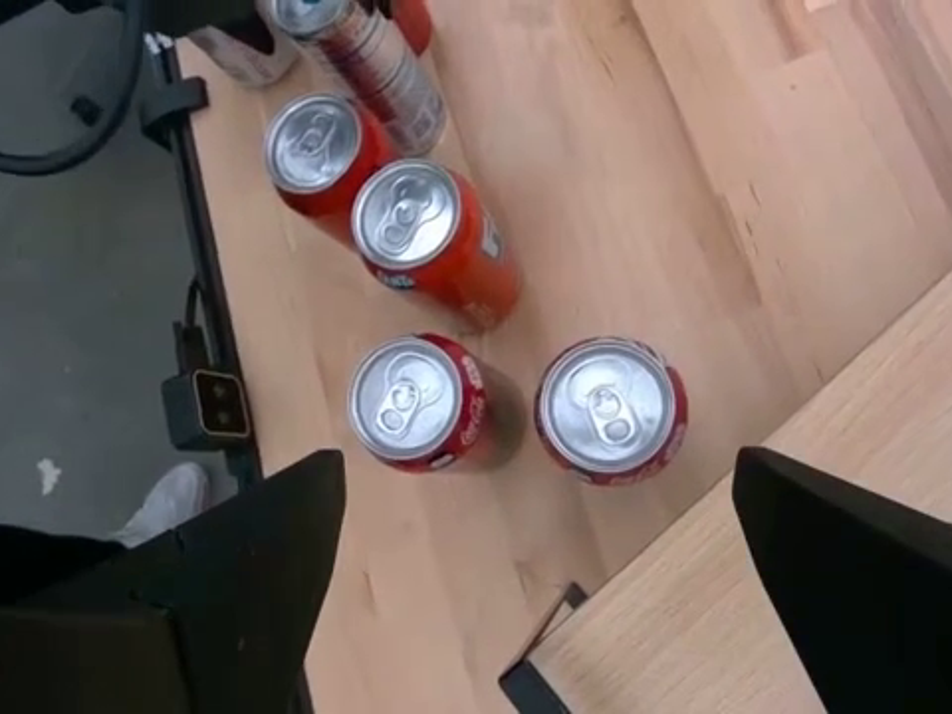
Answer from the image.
1. Using only one horizontal arrow key, which one, right or left, walks a crosshair from the red can located at (613, 409) onto the silver can located at (348, 36)?
left
2. From the camera's view, which side of the red can located at (613, 409) should I push, left or right, to slide it toward the orange can located at (433, 246)?
right
3. Measuring distance in pixels from the image's bottom edge, which of the orange can located at (433, 246) or the silver can located at (348, 36) is farther?
the silver can
4. If the photo were flipped upside down, which of the red can located at (613, 409) or the orange can located at (433, 246) would end up nearer the top edge?
the red can
5. From the camera's perspective, should a hand pushing the silver can located at (348, 36) sideways away from the gripper start on its left or right side?
right
